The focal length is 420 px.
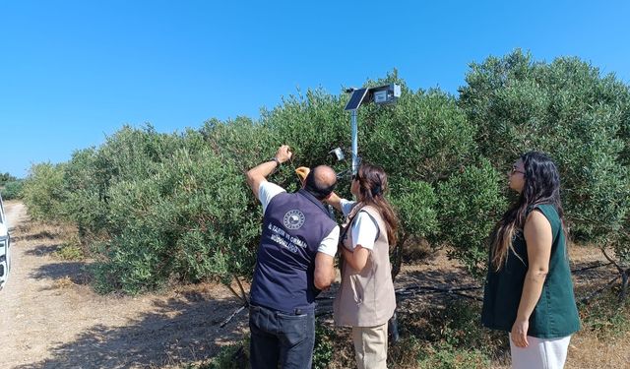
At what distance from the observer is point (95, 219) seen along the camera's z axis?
1276 cm

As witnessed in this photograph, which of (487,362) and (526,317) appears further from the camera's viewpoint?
(487,362)

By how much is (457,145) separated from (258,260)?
96.8 inches

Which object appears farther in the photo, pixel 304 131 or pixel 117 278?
pixel 117 278

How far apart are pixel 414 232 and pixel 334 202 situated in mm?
927

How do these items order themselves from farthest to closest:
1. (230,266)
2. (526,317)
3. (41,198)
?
(41,198) > (230,266) > (526,317)

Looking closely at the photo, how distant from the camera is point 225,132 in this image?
4773mm

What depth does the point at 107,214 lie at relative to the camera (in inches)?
444

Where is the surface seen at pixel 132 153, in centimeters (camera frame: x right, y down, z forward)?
(-540, -90, 1234)

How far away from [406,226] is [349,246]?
1.22 meters

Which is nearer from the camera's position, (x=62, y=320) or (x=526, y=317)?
(x=526, y=317)

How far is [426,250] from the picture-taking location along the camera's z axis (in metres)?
9.41

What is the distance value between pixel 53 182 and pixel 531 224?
67.2ft

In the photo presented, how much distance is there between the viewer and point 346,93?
4.93 meters

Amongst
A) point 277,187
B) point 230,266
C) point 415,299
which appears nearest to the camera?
point 277,187

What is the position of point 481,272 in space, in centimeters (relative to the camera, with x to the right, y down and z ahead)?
(184, 97, 460)

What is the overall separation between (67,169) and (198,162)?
594 inches

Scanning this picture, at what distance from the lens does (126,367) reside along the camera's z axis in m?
6.31

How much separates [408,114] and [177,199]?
96.5 inches

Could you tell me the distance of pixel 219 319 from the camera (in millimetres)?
8344

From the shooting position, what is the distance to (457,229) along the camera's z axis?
4152mm

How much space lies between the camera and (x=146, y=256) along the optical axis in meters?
4.32

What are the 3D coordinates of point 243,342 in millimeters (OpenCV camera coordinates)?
(-816, 1812, 4766)
